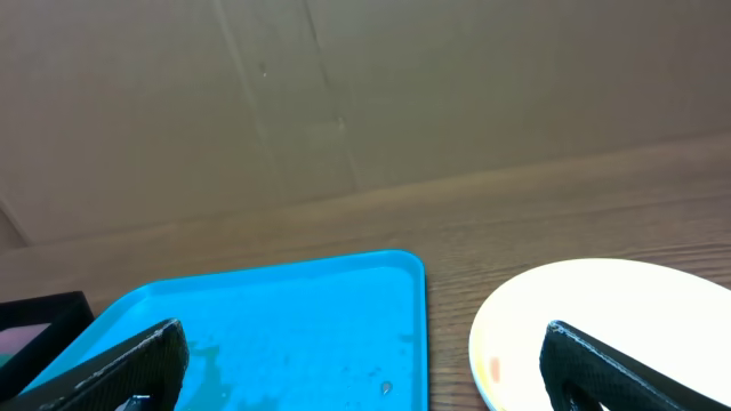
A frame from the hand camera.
Report the point-to-point distance between the spot at <496, 331> and the spot at <177, 267>. (Unit: centimeters) Tell me briefly. -> Approximately 48.0 centimeters.
the spot at <496, 331> vs the spot at <58, 353>, which is further away
Answer in a sentence. -> The spot at <58, 353> is the farther one.
Determine whether the spot at <177, 267> is positioned at a distance of less than 120 centimeters from the camera. -> yes
